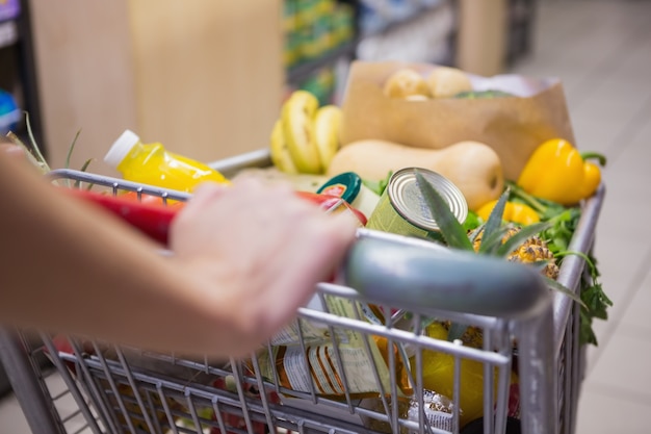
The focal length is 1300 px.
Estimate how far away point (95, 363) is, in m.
1.44
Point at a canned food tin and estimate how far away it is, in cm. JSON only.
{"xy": [414, 205], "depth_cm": 142.0}
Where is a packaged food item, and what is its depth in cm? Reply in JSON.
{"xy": [329, 366], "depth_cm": 135.1}
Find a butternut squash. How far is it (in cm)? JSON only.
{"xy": [444, 160], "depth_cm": 178.0}
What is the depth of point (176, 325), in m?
0.97
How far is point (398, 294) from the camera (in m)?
1.05
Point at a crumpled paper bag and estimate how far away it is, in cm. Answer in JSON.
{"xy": [458, 115], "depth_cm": 181.2}
